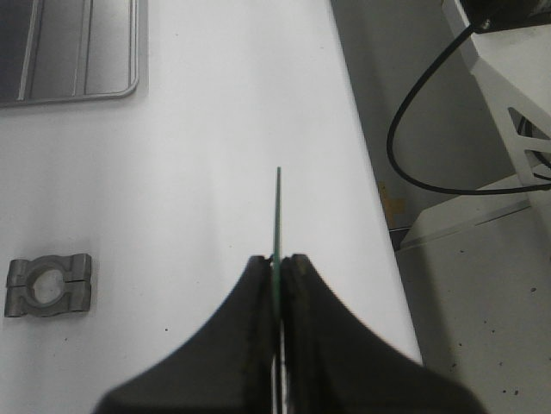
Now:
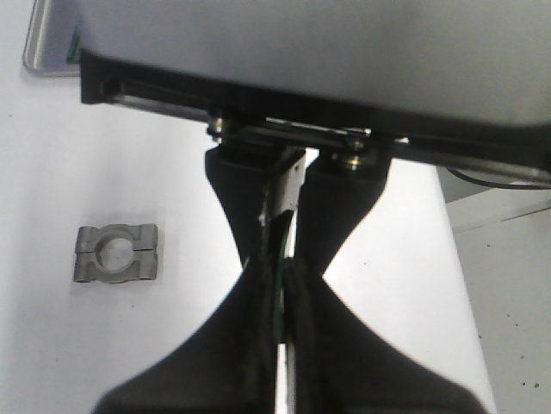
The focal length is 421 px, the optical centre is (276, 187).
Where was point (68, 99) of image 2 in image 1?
[5, 131]
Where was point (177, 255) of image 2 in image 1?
[112, 284]
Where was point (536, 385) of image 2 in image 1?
[516, 392]
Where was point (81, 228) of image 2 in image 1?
[12, 262]
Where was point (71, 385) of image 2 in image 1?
out of view
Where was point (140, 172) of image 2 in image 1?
[76, 200]
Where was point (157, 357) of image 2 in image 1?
[89, 391]
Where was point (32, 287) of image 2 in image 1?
out of view
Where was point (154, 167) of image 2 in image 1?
[90, 195]
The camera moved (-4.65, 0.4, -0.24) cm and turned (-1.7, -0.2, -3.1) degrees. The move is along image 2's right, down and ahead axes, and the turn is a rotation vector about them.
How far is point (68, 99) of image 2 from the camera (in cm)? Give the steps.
In image 1: (5, 131)
Lens distortion: small
Corrected for the turn = (5, 131) rotated by (1.7, 0.2, 3.1) degrees = (10, 104)
Disparity in x = 10 - 68 = -58 px
Pixels from centre = 10 - 276 = -266 px
Depth = (focal length × move right - pixels from centre × move ahead) / disparity = (421 × (-4.65) - (-266) × (-0.24)) / (-58) = (-1957.65 - 63.84) / (-58) = -2021.49 / (-58) = 34.9 cm
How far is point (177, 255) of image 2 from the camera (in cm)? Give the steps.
In image 1: (112, 284)
Lens distortion: small
Corrected for the turn = (112, 284) rotated by (1.7, 0.2, 3.1) degrees = (110, 262)
Disparity in x = 110 - 177 = -67 px
Pixels from centre = 110 - 276 = -166 px
Depth = (focal length × move right - pixels from centre × move ahead) / disparity = (421 × (-4.65) - (-166) × (-0.24)) / (-67) = (-1957.65 - 39.84) / (-67) = -1997.49 / (-67) = 29.8 cm
